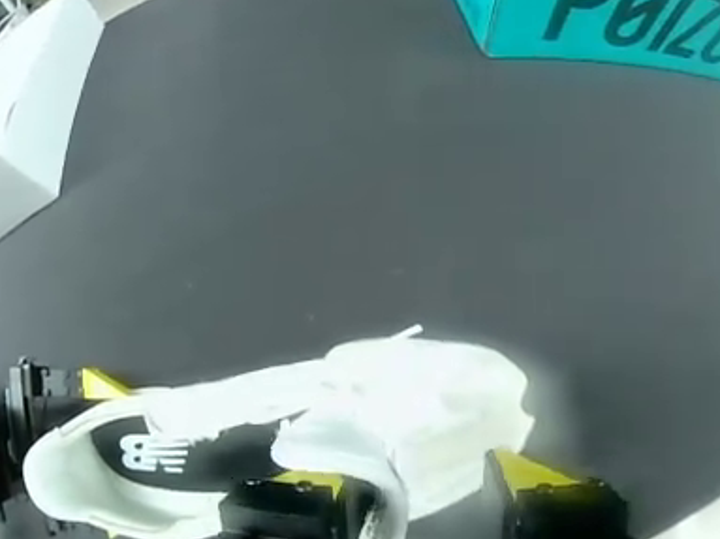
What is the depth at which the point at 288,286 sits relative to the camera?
26.8cm

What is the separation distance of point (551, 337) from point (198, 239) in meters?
0.26

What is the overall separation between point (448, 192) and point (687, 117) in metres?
0.27

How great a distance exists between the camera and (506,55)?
0.30 meters

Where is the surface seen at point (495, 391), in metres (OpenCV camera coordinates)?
(0.068, 0.062, 0.187)

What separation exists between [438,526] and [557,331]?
15.4 cm

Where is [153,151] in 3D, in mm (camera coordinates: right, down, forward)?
(-192, -109, 317)

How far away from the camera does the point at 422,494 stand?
18.3cm

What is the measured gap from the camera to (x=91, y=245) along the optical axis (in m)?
0.30

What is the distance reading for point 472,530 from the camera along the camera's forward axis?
211mm

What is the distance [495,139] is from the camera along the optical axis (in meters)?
0.28

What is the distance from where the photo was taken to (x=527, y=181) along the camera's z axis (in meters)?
0.27

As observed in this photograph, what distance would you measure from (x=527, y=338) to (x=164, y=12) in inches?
21.51

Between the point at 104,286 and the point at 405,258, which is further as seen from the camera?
the point at 104,286

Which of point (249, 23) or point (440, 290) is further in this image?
point (249, 23)

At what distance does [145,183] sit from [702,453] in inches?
20.21

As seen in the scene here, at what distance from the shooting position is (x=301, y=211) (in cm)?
28.1

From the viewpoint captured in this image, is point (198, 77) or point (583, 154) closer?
point (583, 154)

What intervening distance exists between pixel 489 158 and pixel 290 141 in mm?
153

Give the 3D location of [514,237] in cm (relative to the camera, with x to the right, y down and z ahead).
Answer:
(10.5, -2.3, 25.9)

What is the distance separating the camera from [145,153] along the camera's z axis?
1.043ft
